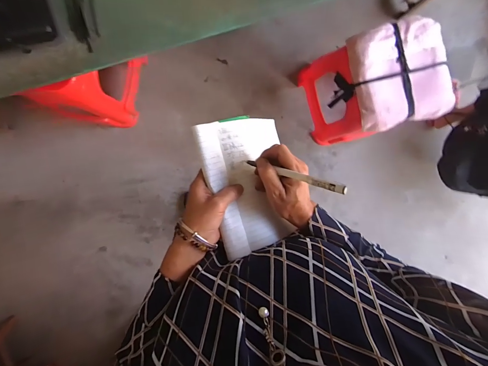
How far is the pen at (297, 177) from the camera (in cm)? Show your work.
Edge pixels: (246, 162), (346, 190)
Physical size across the view ≈ 13.5 cm
Size in the image = √((346 − 246)² + (190 − 162)²) = 104 px
Focal length ≈ 280 px
Depth = focal length × physical size ÷ size in the image = 280 × 13.5 ÷ 104 = 36.3 cm
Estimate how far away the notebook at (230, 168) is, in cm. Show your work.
Edge pixels: (231, 118), (262, 248)
Physical size across the view ≈ 20.8 cm
Size in the image = √((262 − 231)² + (248 − 118)²) = 134 px
Depth = focal length × physical size ÷ size in the image = 280 × 20.8 ÷ 134 = 43.5 cm
